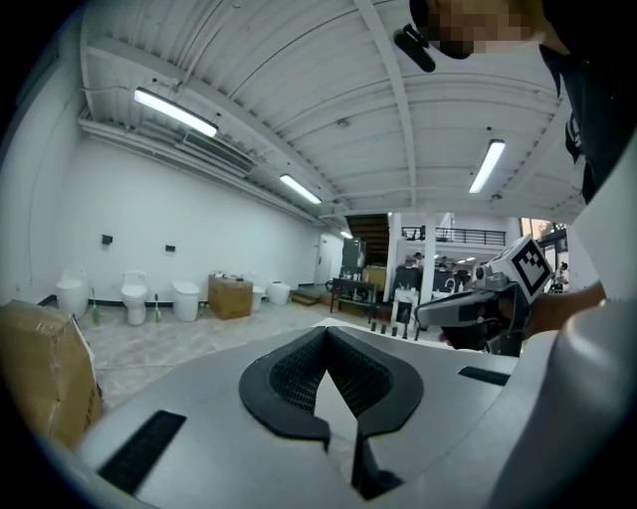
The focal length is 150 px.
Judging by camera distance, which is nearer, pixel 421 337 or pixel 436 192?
pixel 421 337

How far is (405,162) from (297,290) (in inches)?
165.43

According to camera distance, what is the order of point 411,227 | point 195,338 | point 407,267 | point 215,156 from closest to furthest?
point 195,338
point 215,156
point 407,267
point 411,227

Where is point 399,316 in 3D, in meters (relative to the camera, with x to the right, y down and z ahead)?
(1.546, 1.247, 2.690)

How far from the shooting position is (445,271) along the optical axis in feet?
9.238

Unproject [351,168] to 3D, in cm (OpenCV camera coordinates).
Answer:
(54.2, -156.5, 250.0)

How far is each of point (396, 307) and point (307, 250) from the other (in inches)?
133.61

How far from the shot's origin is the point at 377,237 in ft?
15.232

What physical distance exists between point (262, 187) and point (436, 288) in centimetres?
482.0

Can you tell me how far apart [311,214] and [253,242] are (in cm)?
216.0

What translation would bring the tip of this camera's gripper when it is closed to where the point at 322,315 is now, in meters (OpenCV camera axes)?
(0.015, 1.329, 3.136)

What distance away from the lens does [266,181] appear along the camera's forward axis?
3.267 m

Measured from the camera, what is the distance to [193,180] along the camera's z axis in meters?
2.182

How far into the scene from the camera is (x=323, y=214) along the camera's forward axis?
4703mm

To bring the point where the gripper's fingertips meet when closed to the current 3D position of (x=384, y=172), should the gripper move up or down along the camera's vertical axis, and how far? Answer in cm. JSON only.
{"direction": "up", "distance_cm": 154.0}

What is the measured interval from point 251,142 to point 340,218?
340.8 centimetres

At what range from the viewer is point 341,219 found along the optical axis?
497.2 centimetres

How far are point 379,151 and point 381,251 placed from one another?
340.5 cm

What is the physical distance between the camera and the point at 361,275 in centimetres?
370.6

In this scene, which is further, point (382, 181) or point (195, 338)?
point (382, 181)

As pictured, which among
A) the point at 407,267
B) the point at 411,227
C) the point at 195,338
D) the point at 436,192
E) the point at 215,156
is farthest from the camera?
the point at 411,227

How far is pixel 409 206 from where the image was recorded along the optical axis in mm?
3314

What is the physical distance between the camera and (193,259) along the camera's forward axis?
2353 millimetres

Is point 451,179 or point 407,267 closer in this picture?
point 451,179

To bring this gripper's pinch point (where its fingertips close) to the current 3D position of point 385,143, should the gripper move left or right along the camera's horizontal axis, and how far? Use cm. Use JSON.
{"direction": "right", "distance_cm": 89.8}

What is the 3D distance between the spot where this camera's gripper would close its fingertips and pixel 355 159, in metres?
2.756

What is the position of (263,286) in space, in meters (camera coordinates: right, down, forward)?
(-1.533, 0.853, 3.747)
